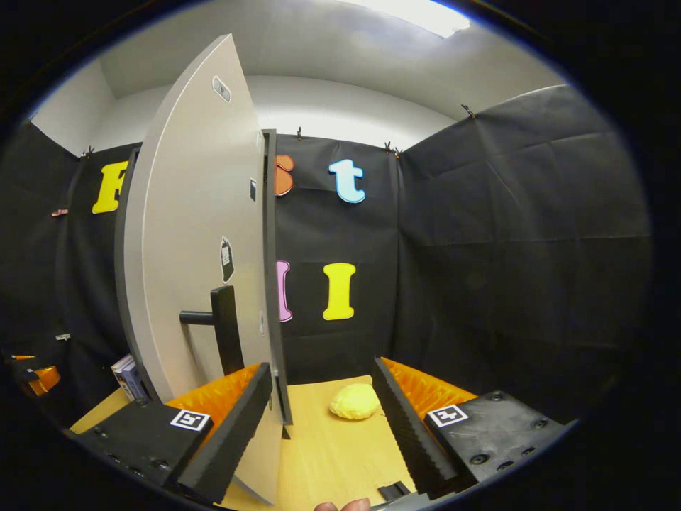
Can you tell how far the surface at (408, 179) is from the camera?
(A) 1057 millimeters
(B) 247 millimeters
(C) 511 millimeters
(A)
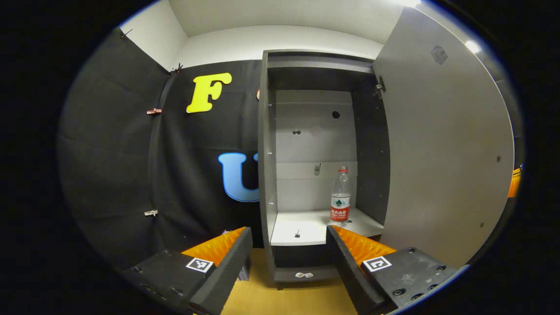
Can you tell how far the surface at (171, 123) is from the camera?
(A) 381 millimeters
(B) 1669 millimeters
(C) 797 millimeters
(C)
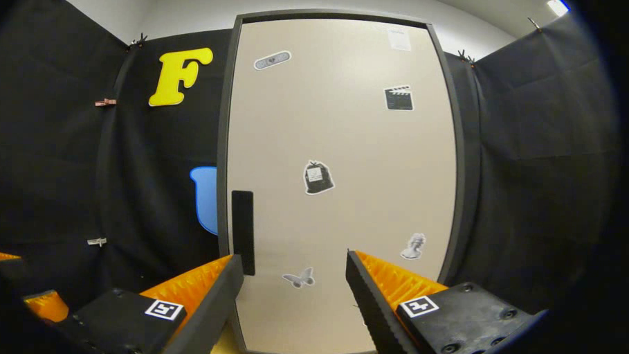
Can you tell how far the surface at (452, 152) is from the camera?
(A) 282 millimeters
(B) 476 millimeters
(A)
